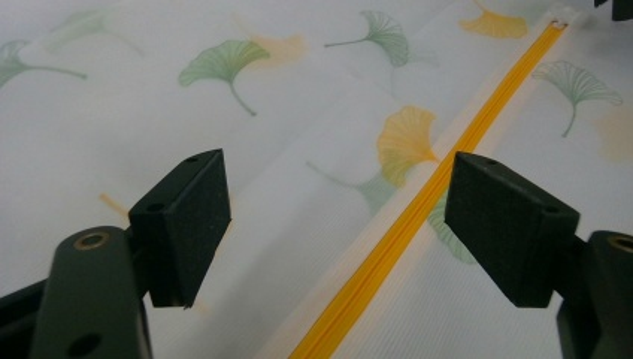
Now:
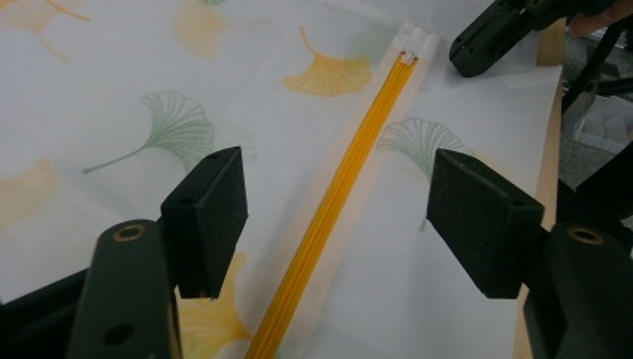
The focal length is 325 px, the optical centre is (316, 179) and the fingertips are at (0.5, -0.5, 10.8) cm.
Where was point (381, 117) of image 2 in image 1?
[534, 59]
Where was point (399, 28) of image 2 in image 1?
[551, 5]
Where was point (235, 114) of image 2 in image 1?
[423, 36]
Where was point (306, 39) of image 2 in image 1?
[476, 0]
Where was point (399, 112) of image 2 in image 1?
[552, 57]
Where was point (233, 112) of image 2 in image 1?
[422, 35]
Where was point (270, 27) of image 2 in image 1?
out of view
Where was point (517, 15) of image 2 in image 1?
out of view
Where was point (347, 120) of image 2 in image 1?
[508, 55]
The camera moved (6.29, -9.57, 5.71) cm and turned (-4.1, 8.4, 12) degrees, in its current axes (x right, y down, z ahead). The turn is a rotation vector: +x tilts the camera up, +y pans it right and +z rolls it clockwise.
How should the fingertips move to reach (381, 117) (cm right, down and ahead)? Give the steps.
Match in image 1: (534, 59)
Lens distortion: small
Without the rotation = (534, 59) rotated by (4.1, -8.4, -12) degrees = (447, 6)
Shift in y = 6 - 117 = -111 px
Pixels from centre = 6 - 179 = -173 px
Depth = (focal length · move down - pixels from centre · move ahead) / shift = (325 · (-9.57) - (-173) · 5.71) / (-111) = (-3110.25 - (-987.83)) / (-111) = -2122.42 / (-111) = 19.1 cm
Right of the camera = (x - centre x) · depth / focal length = (381 - 316) · 19.1 / 325 = 3.8 cm
Down from the camera = (y - centre y) · depth / focal length = (117 - 179) · 19.1 / 325 = -3.6 cm
From the fingertips = (right, down, depth) - fingertips = (3.8, -3.6, 19.1) - (0.5, -0.5, 10.8) = (3.3, -3.1, 8.3) cm
Between the fingers? no
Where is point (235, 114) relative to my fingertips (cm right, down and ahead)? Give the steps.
Match in image 1: (423, 36)
Lens distortion: small
Without the rotation = (423, 36) rotated by (4.1, -8.4, -12) degrees = (341, -2)
Shift in y = -2 - 114 = -116 px
Pixels from centre = -2 - 179 = -181 px
Depth = (focal length · move down - pixels from centre · move ahead) / shift = (325 · (-9.57) - (-181) · 5.71) / (-116) = (-3110.25 - (-1033.51)) / (-116) = -2076.74 / (-116) = 17.9 cm
Right of the camera = (x - centre x) · depth / focal length = (235 - 316) · 17.9 / 325 = -4.5 cm
Down from the camera = (y - centre y) · depth / focal length = (114 - 179) · 17.9 / 325 = -3.6 cm
From the fingertips = (right, down, depth) - fingertips = (-4.5, -3.6, 17.9) - (0.5, -0.5, 10.8) = (-5.0, -3.1, 7.1) cm
Between the fingers? no
